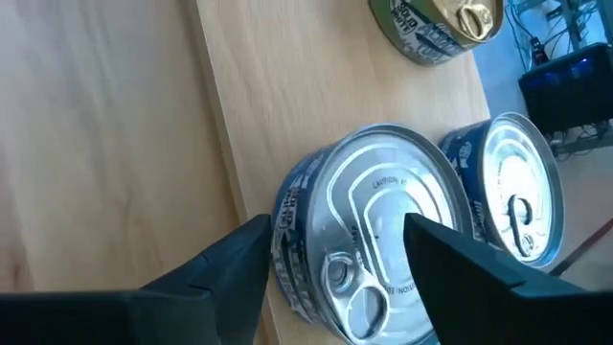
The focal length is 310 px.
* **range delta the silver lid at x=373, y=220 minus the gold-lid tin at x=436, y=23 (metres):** -0.050
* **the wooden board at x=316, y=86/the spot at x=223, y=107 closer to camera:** spot at x=223, y=107
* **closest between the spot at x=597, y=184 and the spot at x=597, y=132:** spot at x=597, y=132
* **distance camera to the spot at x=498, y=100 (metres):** 2.015
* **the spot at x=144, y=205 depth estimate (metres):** 0.140
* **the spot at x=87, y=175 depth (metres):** 0.131
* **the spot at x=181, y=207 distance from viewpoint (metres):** 0.148
